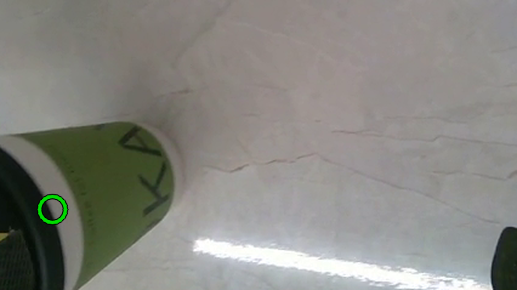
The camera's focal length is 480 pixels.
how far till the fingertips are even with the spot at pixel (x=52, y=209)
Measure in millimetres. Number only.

77

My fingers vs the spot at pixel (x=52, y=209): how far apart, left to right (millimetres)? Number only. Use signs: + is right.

-81

